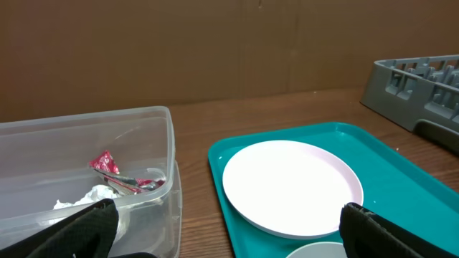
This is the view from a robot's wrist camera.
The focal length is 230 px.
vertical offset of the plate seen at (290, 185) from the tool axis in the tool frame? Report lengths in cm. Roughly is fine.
In the tool frame, the vertical correction needed to align with the plate seen at (290, 185) is 15 cm down.

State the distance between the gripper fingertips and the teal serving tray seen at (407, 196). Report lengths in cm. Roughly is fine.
The teal serving tray is 34 cm away.

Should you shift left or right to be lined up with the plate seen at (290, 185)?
From what I can see, right.

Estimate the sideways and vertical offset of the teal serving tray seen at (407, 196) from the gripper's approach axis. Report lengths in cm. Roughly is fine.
Move the gripper 24 cm right and 15 cm down.

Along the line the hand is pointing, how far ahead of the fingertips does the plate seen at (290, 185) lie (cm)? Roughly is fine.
About 20 cm.

